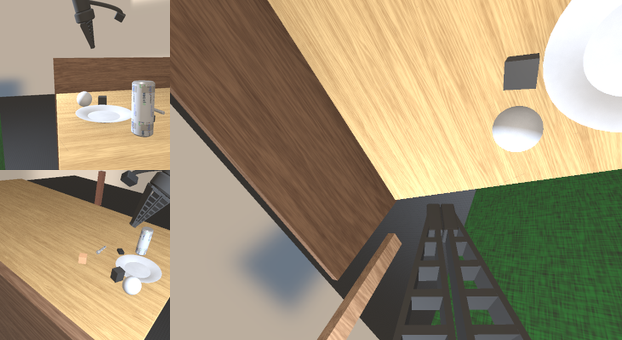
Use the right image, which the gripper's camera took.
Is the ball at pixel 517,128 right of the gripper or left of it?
right
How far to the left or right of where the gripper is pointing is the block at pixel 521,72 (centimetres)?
11.9 to the right
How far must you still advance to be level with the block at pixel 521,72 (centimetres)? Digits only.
17.8
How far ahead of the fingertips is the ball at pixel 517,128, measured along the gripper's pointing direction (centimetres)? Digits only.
14.8
